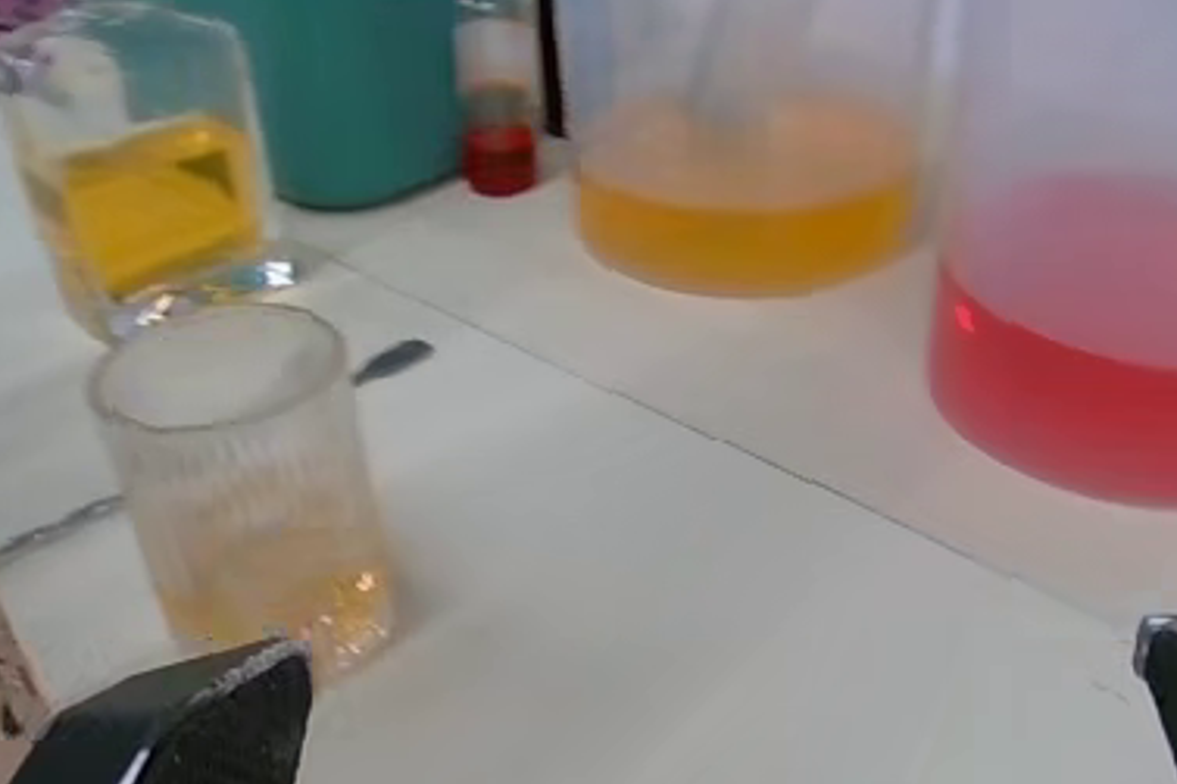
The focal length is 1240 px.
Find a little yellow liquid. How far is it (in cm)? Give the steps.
Pixel: (151, 207)
Edge pixels: (47, 249), (255, 173)
Apparent span = sqrt((255 - 47)^2 + (249 - 173)^2) = 221 px
Real span: about 9.2 cm
Depth = focal length * real span / apparent span = 1240 * 9.2 / 221 = 51.6 cm
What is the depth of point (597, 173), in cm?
54.6
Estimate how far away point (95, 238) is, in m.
0.503
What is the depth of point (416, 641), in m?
0.382
